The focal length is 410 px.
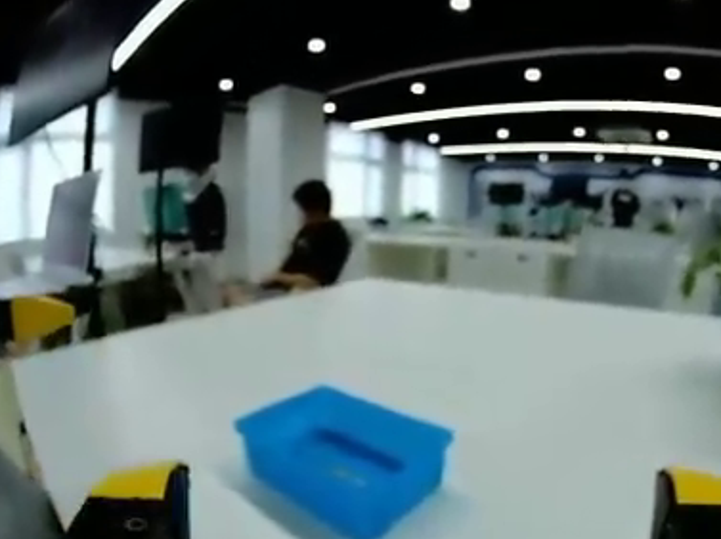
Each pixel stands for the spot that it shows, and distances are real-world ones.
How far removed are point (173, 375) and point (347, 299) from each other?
604 millimetres

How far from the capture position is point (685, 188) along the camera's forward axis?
3.779 meters

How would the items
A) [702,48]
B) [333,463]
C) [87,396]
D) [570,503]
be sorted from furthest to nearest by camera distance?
1. [702,48]
2. [87,396]
3. [333,463]
4. [570,503]

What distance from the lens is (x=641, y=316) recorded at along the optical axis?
84.1 centimetres

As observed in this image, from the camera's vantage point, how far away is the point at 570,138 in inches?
179.75

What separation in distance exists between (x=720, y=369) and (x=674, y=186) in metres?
4.864

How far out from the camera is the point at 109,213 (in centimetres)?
355.4

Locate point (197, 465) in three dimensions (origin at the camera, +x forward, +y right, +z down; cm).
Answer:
(35.6, -17.2, 19.6)

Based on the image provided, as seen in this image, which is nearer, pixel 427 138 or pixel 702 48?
pixel 702 48

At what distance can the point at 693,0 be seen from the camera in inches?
68.01

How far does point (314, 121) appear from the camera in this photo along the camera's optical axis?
4.170 metres

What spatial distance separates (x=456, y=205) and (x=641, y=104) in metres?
2.835

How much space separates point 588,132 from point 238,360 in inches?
206.23

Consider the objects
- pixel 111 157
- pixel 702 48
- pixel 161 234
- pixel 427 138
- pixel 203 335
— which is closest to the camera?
pixel 203 335

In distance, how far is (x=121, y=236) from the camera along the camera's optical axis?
3.672 meters

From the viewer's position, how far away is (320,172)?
14.202 feet

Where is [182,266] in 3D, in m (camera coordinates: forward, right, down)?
(2.197, -1.037, -0.018)

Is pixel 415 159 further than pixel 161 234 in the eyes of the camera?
Yes

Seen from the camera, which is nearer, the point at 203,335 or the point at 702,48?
the point at 203,335

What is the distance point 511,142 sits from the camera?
498.0 cm

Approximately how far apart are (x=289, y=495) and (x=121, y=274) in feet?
6.573

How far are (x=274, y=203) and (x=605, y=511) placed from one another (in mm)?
4000

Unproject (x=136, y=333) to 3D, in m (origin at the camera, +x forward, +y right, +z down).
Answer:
(0.787, -0.496, 0.136)
